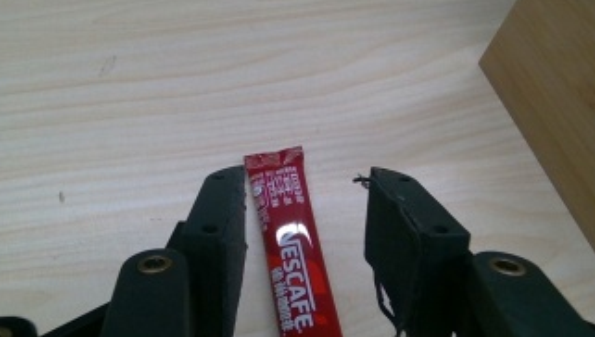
Question: Report the depth value at the red Nescafe stick @ (295,284). Measure in centimeters. Roughly is fine.
Answer: 15

Question: Report the depth value at the surface at (99,152). Measure in centimeters. Roughly is fine.
Answer: 19

Question: Report the depth value at the surface at (63,141). Measure in centimeters. Roughly is fine.
Answer: 19

Question: Report the depth value at the surface at (17,26). Measure in centimeters. Roughly is fine.
Answer: 23

